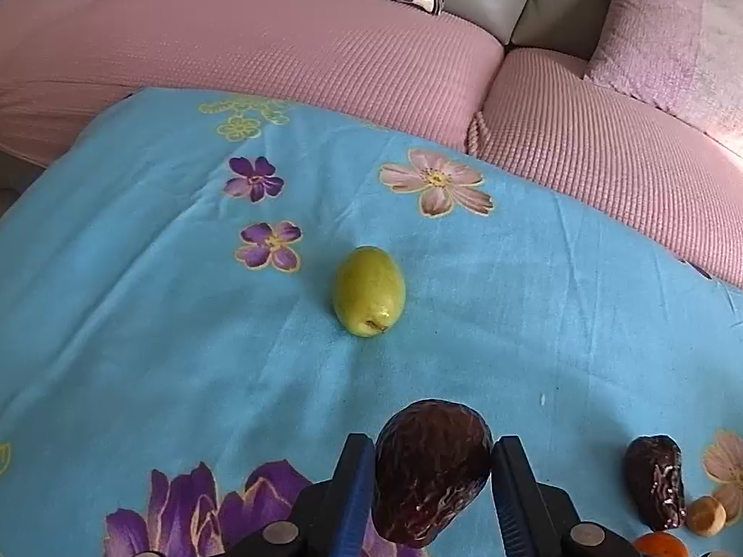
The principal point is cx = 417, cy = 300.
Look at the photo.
**Question:** Locate the small brown nut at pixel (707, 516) in 3D relative to the camera. Output x, y, z in centimeters, where the axes are x forward, y left, z up.
**Answer:** (21.1, -16.1, -10.9)

